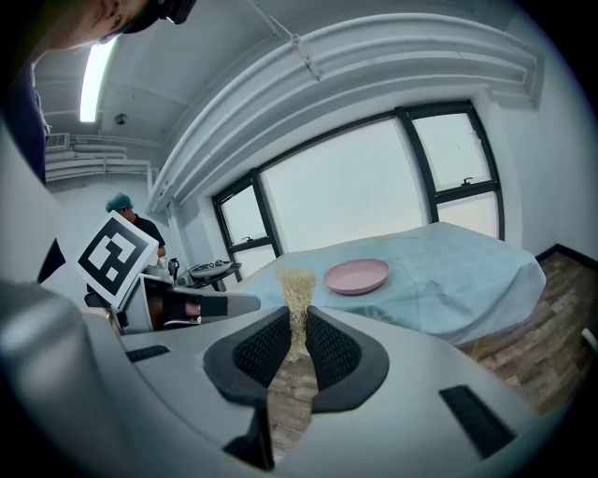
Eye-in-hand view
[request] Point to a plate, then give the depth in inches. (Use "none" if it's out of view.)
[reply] (357, 277), 21 in
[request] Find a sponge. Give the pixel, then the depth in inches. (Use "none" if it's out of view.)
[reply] (297, 290), 4 in
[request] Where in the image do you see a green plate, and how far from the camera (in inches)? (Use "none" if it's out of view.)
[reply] none
